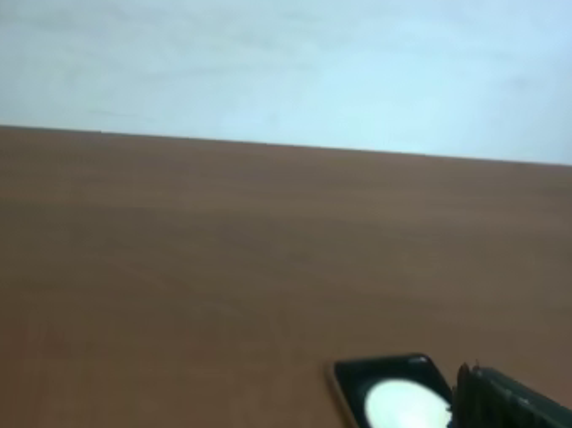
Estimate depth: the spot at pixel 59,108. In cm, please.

57.4

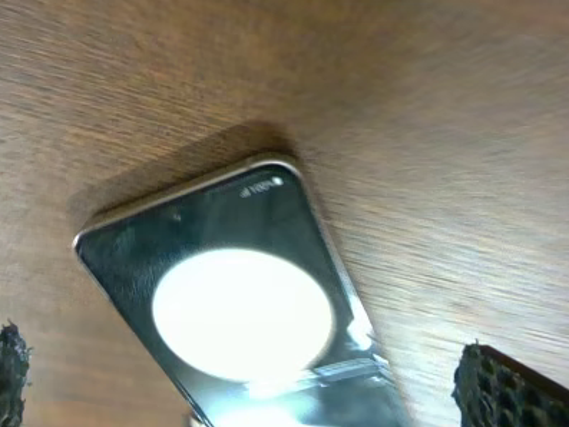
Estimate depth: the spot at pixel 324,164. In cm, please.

12.1

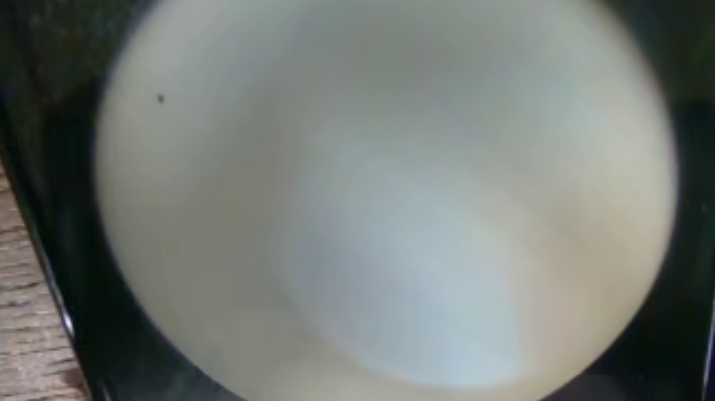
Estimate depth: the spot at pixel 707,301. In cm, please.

7.9

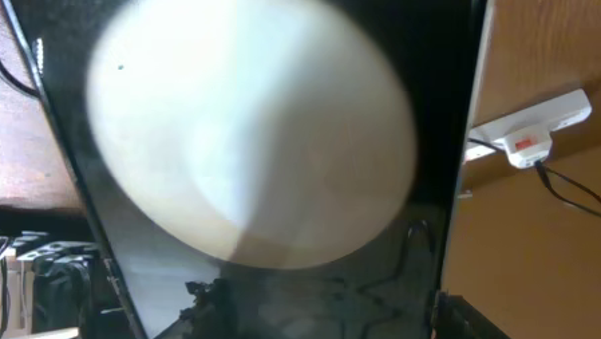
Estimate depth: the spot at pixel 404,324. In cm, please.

9.6

